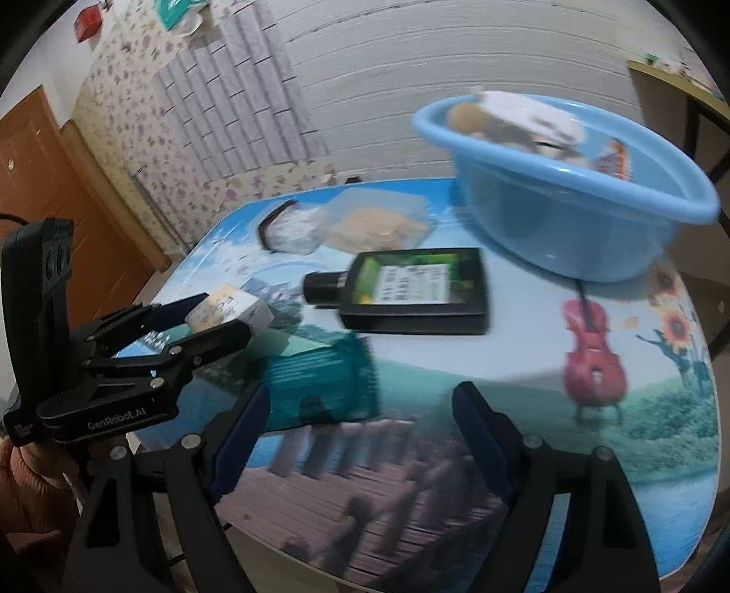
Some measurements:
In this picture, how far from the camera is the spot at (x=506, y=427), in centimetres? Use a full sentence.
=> Relative to the camera, the spot at (x=506, y=427) sits at a depth of 7.2 centimetres.
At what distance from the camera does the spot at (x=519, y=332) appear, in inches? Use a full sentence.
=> In this image, the depth of the spot at (x=519, y=332) is roughly 5.8 inches.
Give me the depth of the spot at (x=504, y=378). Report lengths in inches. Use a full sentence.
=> The estimated depth of the spot at (x=504, y=378) from the camera is 5.2 inches.
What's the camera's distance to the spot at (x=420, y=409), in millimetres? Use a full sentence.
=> The spot at (x=420, y=409) appears at a camera distance of 133 millimetres.
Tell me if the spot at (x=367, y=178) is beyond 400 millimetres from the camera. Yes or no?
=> yes
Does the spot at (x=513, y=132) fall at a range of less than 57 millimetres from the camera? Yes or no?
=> no
